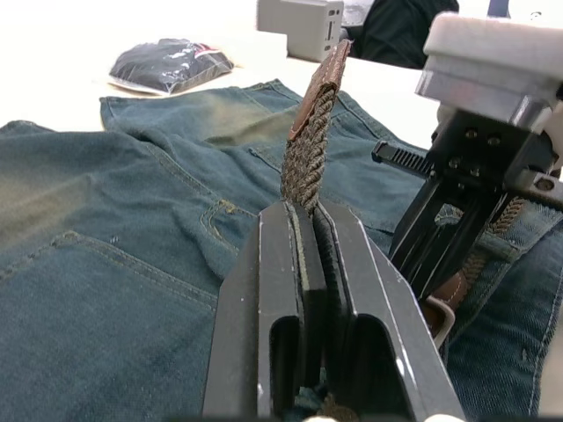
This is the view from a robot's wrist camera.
**Question:** How far back from the lens is the braided belt located at (308, 149)? (in centimetres) Tell me briefly.
**Answer:** Maybe 10.4 centimetres.

**Question:** How far back from the lens is pixel (232, 299)? (in centimetres) Tell me briefly.
**Answer:** Maybe 6.2 centimetres.

**Question:** How far back from the lens is pixel (146, 233)? (in centimetres) Tell me briefly.
**Answer:** Maybe 24.6 centimetres.

**Question:** How far back from the lens is pixel (134, 121)? (in centimetres) Tell me briefly.
**Answer:** Maybe 38.7 centimetres.

**Question:** How far back from the lens is pixel (281, 126)? (in centimetres) Tell me briefly.
**Answer:** Maybe 41.2 centimetres.

**Question:** How far back from the lens is pixel (444, 244)? (in centimetres) Tell me briefly.
**Answer:** Maybe 16.9 centimetres.

